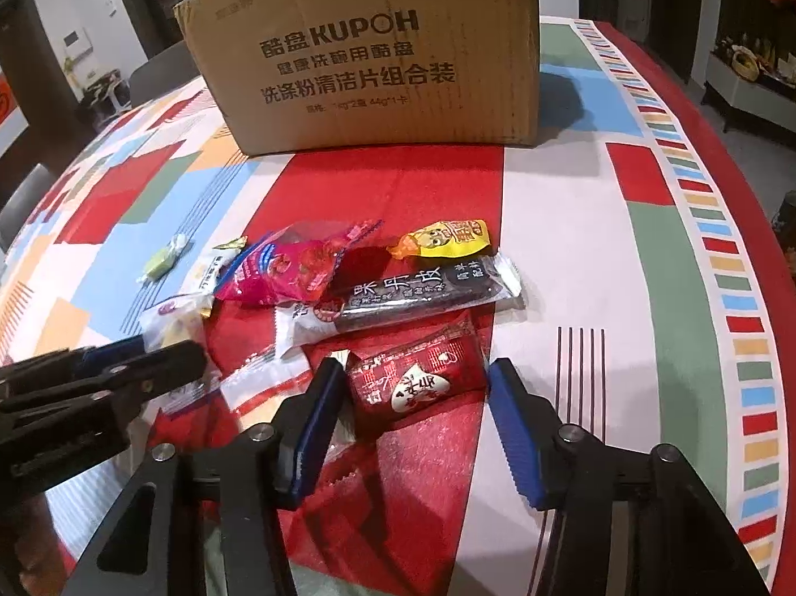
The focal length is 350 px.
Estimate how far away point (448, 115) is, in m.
0.20
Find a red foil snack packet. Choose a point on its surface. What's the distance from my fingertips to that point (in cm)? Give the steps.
Where the fingertips would meet: at (418, 368), depth: about 12.9 cm
Red foil snack packet: at (396, 383), depth: about 11.5 cm
Ahead = object depth - fingertip depth = 11.5 - 12.9 = -1.4 cm
Right of the fingertips: about -0.8 cm
Down from the fingertips: about 0.2 cm
Straight-line distance = sqrt(ahead^2 + right^2 + down^2) = sqrt((-1.4)^2 + (-0.8)^2 + 0.2^2) = 1.6 cm
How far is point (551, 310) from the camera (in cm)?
13.9
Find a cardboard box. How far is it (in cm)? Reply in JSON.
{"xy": [396, 29], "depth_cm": 15.6}
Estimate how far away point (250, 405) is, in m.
0.13
